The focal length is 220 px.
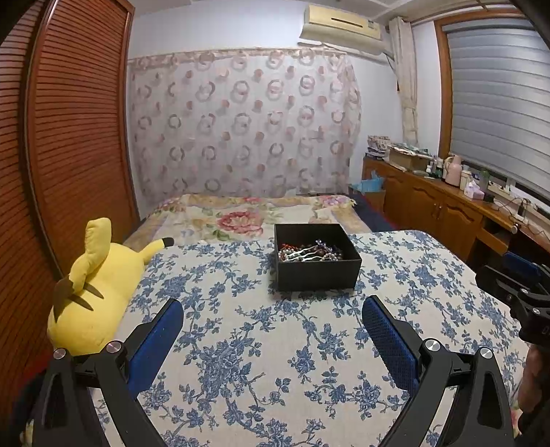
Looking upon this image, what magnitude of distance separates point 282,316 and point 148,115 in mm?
2237

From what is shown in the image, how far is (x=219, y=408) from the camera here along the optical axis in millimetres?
163

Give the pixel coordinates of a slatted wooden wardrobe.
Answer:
(56, 135)

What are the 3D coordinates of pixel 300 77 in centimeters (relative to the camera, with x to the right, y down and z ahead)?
(25.3, -143.1, 182.9)

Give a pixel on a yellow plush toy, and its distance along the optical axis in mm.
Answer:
(92, 291), 405 mm

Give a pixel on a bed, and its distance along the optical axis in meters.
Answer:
(245, 214), 1.314 meters

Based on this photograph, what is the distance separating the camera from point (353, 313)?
28.9 centimetres

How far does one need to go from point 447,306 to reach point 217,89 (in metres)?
2.209

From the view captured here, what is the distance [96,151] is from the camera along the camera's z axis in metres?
0.748

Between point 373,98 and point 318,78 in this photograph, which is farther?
point 373,98

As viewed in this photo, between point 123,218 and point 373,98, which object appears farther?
point 373,98

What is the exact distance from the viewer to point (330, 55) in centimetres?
174.3

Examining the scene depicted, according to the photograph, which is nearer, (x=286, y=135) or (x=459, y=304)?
(x=459, y=304)

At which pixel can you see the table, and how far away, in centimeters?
[274,352], 23.4 centimeters

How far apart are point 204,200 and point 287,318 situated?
4.210 feet

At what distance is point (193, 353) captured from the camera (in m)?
0.225

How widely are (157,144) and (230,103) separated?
2.627ft

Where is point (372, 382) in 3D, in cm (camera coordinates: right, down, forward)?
(11.1, 17.6, 18.7)

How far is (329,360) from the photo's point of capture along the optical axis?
0.727ft

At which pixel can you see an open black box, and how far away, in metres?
(317, 276), 0.323 metres

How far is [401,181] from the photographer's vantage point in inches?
65.98

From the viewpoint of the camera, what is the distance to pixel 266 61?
5.663 feet
